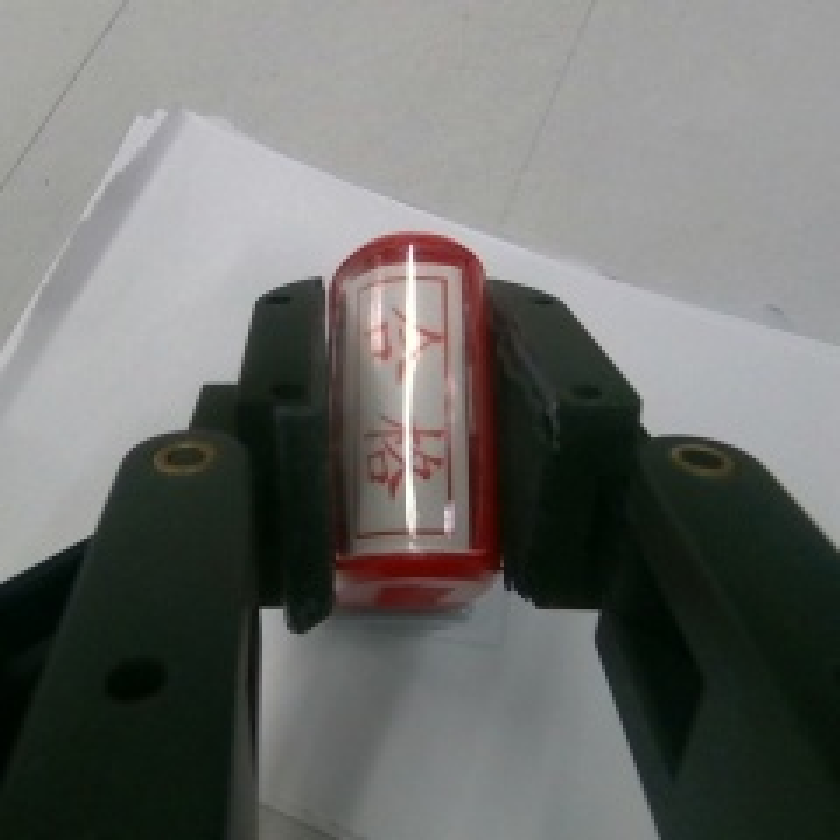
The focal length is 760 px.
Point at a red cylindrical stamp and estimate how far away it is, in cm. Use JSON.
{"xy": [407, 316], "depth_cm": 10.4}
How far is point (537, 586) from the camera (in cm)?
9.1
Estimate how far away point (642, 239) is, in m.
0.15
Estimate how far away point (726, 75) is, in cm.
16.2
